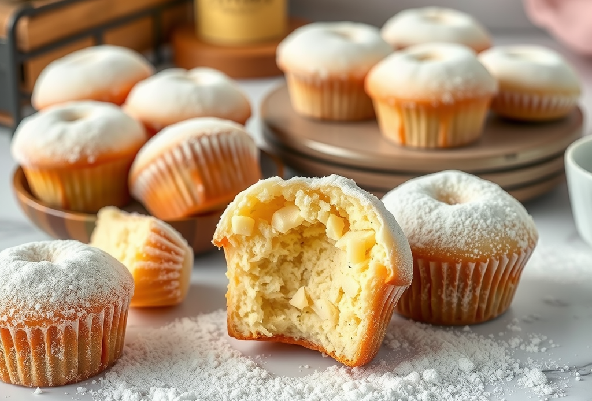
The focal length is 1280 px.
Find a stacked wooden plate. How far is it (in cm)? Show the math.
Location: (398, 164)
Edges: (266, 140), (562, 159)
Size in pixels = √((562 − 266)² + (159 − 140)²) = 297 px
Actual size ≈ 15.1 cm
Distance from the camera = focal length × actual size ÷ size in pixels = 1280 × 15.1 ÷ 297 = 65.1 cm
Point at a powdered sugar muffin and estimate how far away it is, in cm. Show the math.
Location: (314, 266)
Edges: (226, 209), (390, 316)
Size in pixels = √((390 − 226)² + (316 − 209)²) = 196 px
Actual size ≈ 7.9 cm
Distance from the camera = focal length × actual size ÷ size in pixels = 1280 × 7.9 ÷ 196 = 51.6 cm
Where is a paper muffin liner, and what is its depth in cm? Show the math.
Location: (461, 290)
Edges: (395, 307), (519, 277)
Size in pixels = √((519 − 395)² + (307 − 277)²) = 128 px
Actual size ≈ 5.4 cm
Distance from the camera = focal length × actual size ÷ size in pixels = 1280 × 5.4 ÷ 128 = 54.0 cm
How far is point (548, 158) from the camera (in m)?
0.65
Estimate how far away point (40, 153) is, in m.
0.60
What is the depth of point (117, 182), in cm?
62.4
